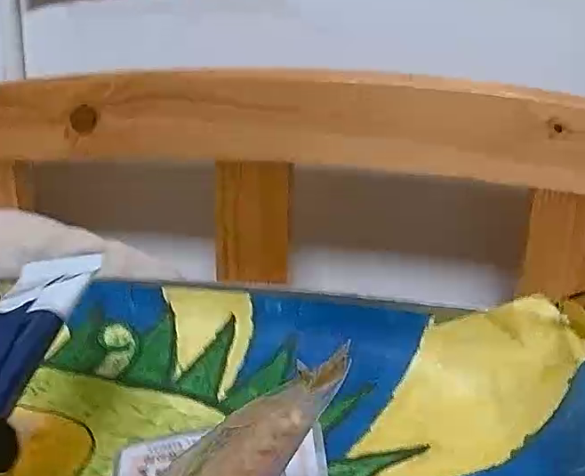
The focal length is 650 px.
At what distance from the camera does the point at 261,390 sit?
1.122 ft

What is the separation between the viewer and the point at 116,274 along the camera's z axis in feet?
1.377

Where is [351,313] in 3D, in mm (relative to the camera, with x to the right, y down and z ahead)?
(32, 40, 357)

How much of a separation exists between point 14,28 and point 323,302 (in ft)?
1.059

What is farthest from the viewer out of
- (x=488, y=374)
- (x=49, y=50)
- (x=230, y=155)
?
(x=49, y=50)

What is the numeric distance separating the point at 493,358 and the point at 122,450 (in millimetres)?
191

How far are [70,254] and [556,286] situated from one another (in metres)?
0.308

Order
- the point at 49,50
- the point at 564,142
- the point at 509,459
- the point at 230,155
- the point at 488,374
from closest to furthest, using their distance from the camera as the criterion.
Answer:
the point at 509,459 < the point at 488,374 < the point at 564,142 < the point at 230,155 < the point at 49,50

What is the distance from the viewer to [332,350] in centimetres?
35.3

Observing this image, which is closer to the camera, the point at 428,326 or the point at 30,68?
the point at 428,326

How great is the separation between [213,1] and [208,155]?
0.123 metres

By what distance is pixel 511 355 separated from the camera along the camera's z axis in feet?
1.053

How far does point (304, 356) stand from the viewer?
354 mm

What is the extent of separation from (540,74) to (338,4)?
0.139 metres

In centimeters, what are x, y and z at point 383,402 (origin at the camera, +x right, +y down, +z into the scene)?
(4.7, 8.1, 32.8)

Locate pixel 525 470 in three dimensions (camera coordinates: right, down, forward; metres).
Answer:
(0.108, 0.097, 0.272)

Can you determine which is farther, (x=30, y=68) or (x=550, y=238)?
(x=30, y=68)

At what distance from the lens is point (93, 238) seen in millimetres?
429

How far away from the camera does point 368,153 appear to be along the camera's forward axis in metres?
0.383

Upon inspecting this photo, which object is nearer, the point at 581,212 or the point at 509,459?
the point at 509,459

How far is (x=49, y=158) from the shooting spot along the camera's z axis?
42.2 cm

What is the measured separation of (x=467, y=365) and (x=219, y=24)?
0.277 m

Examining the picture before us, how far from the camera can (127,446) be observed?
0.982 ft
